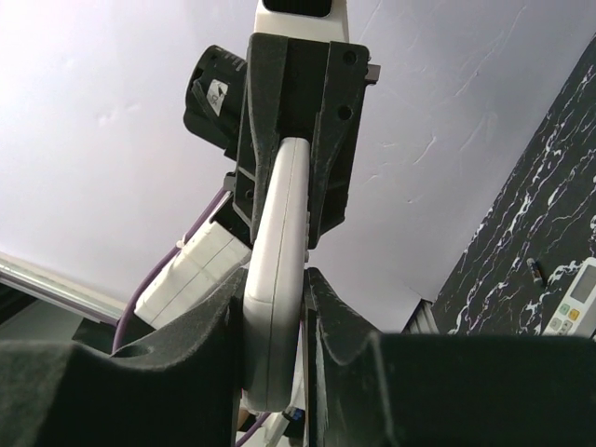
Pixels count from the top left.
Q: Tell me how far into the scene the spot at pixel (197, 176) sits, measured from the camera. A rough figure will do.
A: about 77 cm
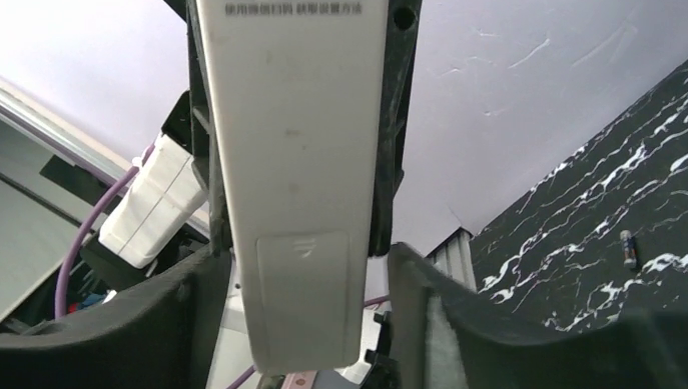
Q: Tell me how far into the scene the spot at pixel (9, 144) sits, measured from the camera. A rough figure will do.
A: about 300 cm
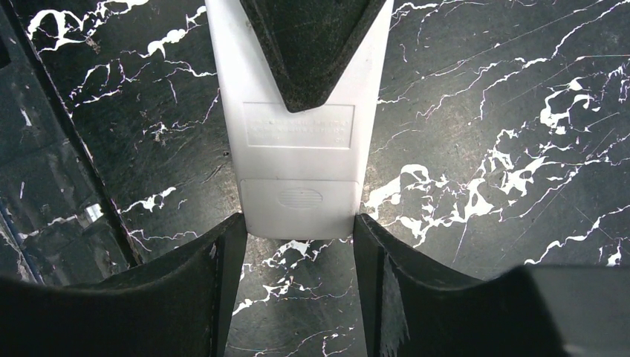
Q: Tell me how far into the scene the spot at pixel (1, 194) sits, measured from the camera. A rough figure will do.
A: about 23 cm
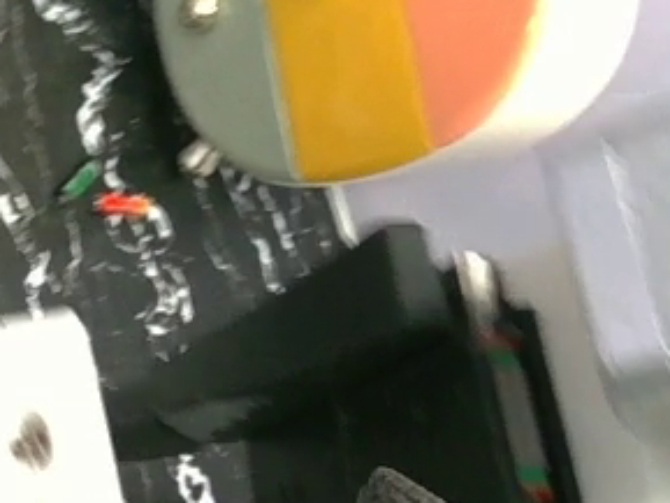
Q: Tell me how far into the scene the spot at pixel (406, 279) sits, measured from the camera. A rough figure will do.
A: about 19 cm
